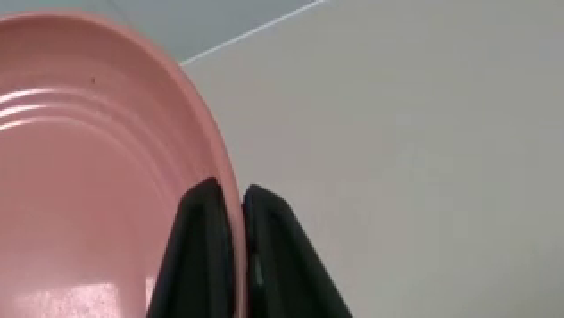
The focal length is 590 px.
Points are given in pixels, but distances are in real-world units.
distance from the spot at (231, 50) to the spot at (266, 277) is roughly 64.2 cm
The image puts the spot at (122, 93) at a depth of 14.6 cm.
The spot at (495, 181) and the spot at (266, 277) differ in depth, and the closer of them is the spot at (266, 277).
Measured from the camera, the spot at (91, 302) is 13.4 cm away.
